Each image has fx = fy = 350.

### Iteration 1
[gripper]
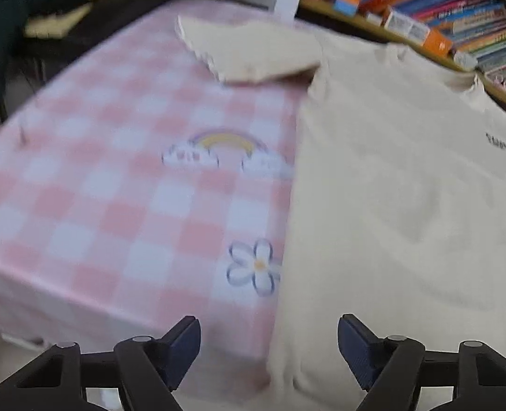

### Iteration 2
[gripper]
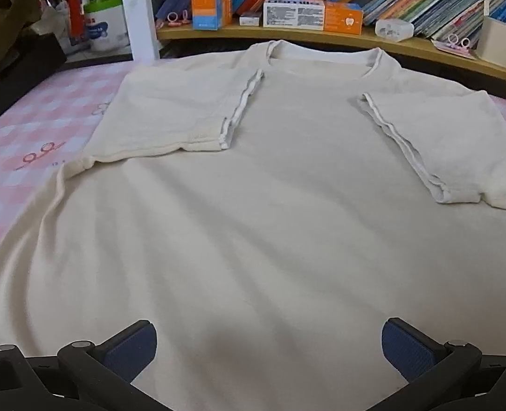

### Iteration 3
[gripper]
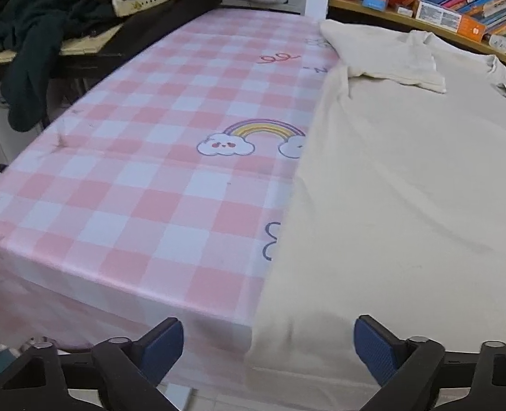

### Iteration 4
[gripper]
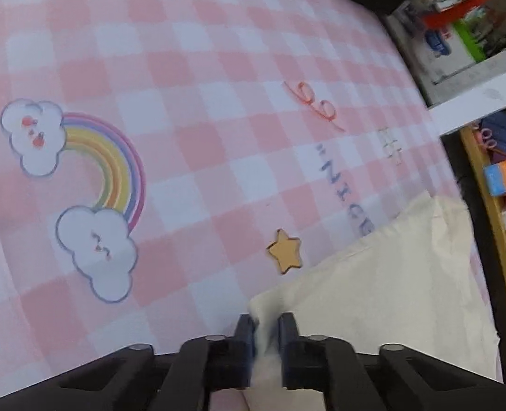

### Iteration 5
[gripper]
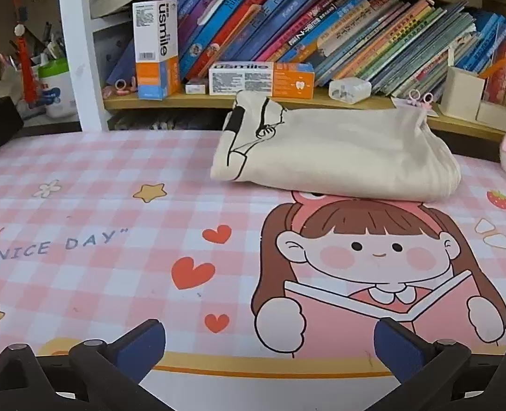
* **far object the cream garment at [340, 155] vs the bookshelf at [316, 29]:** The bookshelf.
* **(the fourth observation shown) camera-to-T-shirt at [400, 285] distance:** 219 mm.
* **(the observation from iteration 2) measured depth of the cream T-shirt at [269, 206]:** 244 mm.
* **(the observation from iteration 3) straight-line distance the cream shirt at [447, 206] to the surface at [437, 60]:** 381 mm.
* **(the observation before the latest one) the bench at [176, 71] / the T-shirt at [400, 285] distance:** 198 mm.
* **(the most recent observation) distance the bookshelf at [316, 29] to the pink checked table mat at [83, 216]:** 387 mm.
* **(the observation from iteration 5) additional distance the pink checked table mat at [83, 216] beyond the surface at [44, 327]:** 107 mm.
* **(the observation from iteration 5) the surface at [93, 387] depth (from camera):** 68 mm.
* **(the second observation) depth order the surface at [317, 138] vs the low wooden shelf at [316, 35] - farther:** The low wooden shelf at [316, 35].
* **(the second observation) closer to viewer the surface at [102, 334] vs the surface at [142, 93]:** The surface at [102, 334].
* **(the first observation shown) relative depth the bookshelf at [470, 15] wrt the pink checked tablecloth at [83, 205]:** 330 mm.
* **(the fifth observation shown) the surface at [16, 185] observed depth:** 373 mm.
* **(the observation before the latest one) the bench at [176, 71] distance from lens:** 184 mm.
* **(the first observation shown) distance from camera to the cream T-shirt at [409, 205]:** 276 mm.
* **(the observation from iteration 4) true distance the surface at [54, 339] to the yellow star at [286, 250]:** 127 mm.
